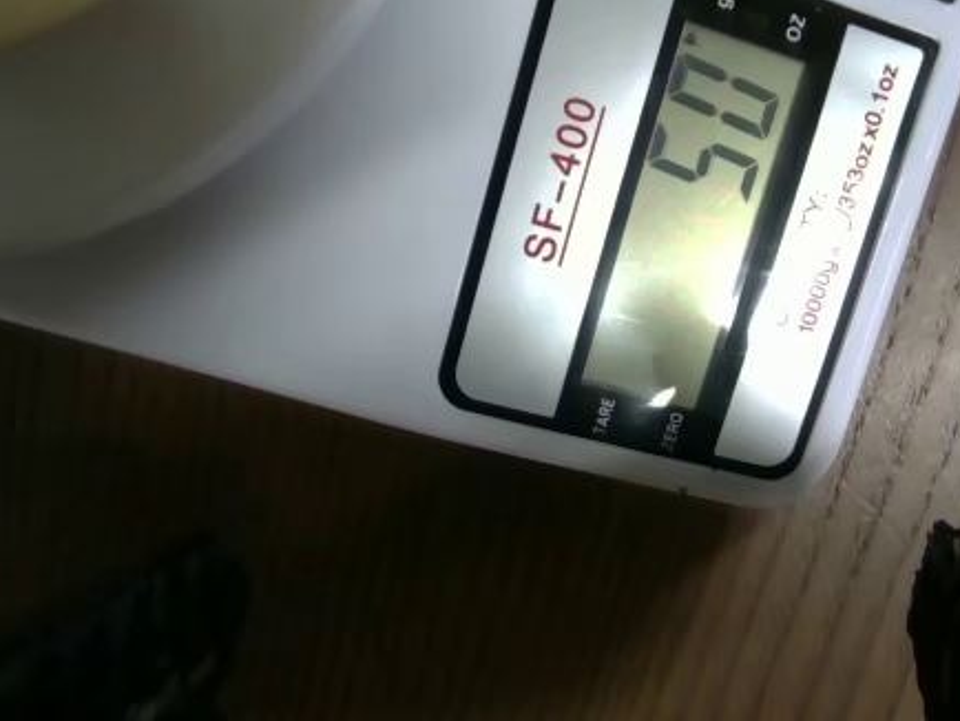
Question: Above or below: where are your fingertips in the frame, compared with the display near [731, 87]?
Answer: below

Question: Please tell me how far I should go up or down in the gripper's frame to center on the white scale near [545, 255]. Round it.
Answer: up: 4 cm

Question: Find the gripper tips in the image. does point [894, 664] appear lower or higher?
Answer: lower

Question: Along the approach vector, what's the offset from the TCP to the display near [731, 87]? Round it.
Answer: 3 cm

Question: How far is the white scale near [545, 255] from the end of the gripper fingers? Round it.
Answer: 4 cm

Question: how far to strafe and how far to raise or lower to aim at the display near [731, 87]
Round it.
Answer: right: 2 cm; up: 6 cm

